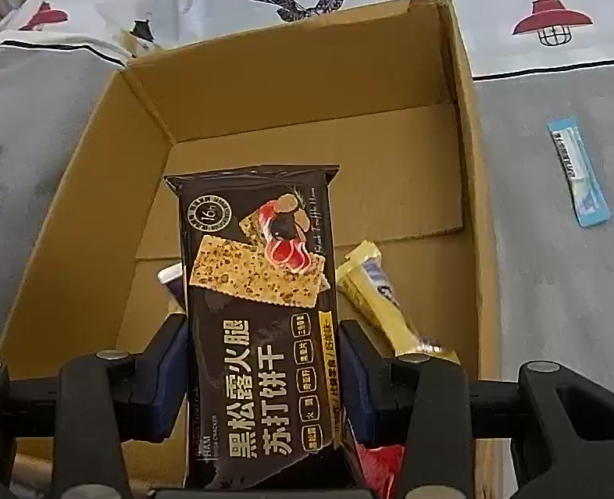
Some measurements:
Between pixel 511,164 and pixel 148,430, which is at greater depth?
Pixel 511,164.
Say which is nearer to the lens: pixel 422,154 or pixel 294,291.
Pixel 294,291.
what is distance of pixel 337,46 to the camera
Roughly 43.0 centimetres.
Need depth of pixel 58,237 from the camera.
Roughly 38.6 centimetres.
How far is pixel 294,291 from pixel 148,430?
Roughly 5.0 centimetres.
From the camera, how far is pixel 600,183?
Roughly 40.3 centimetres.
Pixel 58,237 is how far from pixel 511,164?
Roughly 34.8 centimetres.
